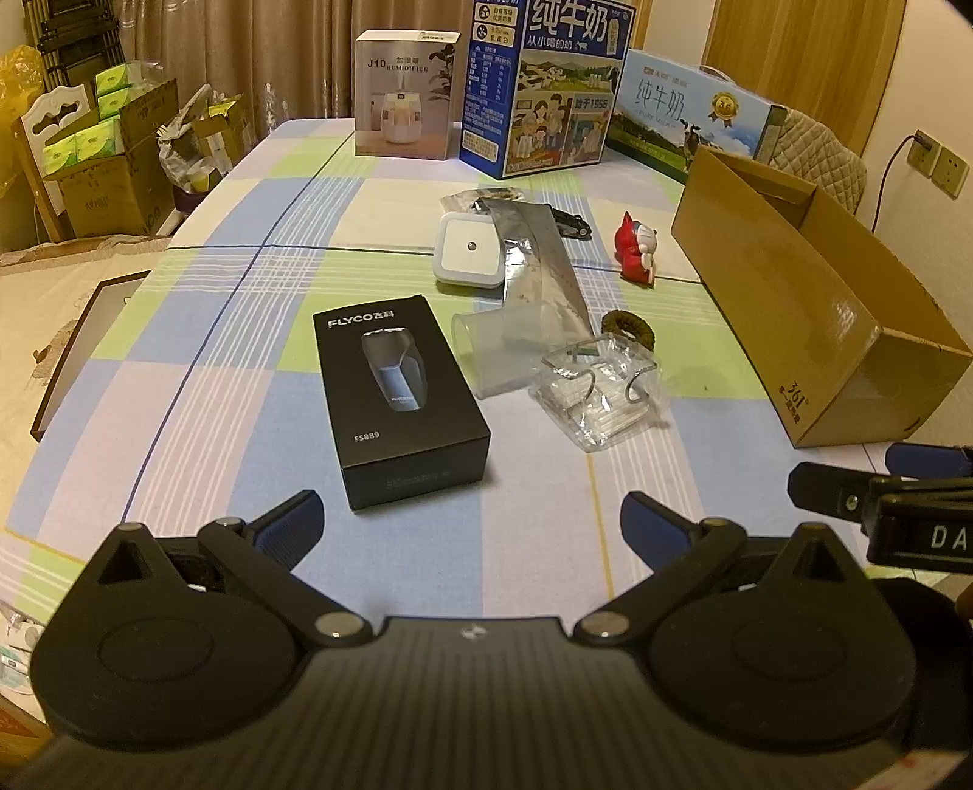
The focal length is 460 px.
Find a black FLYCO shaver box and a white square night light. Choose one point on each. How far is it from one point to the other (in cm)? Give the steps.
Black FLYCO shaver box: pixel (399, 398), depth ≈ 24.5 cm
White square night light: pixel (469, 250), depth ≈ 38.0 cm
Gap in the image plane ≈ 12.9 cm
Depth gap = 38.0 - 24.5 = 13.5 cm
Total distance = √(gap in the image plane² + depth gap²) = √(12.9² + 13.5²) = 18.7 cm
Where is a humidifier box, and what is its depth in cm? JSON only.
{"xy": [405, 95], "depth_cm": 51.7}
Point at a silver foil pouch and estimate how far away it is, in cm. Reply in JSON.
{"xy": [545, 268], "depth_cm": 35.9}
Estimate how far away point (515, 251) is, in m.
0.36
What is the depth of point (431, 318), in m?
0.29
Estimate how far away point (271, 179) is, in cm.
52.3
